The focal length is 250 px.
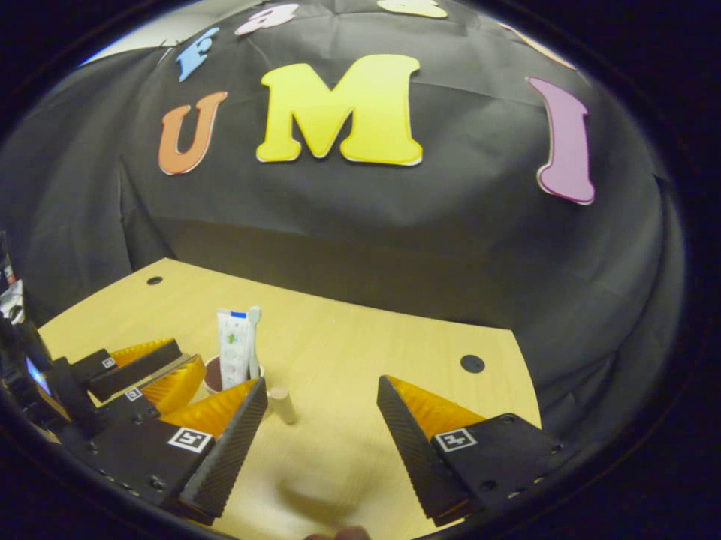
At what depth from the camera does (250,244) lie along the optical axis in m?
0.537

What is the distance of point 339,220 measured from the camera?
46.3cm

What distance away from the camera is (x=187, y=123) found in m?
0.445

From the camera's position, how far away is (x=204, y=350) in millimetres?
332

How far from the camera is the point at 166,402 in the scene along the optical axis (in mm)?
78

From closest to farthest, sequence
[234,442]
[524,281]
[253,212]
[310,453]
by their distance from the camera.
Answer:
[234,442] → [310,453] → [524,281] → [253,212]

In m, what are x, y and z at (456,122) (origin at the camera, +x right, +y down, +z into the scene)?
(0.184, -0.296, 0.328)

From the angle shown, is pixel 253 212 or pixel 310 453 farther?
pixel 253 212

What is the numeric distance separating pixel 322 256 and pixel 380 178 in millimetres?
220

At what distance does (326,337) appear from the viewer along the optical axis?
1.405 feet

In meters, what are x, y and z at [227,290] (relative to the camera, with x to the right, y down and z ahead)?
(-0.328, 0.058, 0.530)

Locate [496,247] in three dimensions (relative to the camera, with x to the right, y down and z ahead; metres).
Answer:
(0.257, -0.048, 0.400)

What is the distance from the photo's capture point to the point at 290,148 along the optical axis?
17.21 inches

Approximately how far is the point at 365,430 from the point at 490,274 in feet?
1.248

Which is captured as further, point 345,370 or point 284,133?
point 284,133

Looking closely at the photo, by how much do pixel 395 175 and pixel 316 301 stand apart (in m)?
0.351

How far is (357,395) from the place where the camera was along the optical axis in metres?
0.307

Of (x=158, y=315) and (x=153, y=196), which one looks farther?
(x=153, y=196)

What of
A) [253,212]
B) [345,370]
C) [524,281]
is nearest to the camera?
[345,370]

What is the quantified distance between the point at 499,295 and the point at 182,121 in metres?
1.004

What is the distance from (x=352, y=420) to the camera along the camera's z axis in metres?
0.264

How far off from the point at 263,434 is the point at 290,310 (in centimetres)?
31.5

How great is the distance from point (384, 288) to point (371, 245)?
11.1 cm
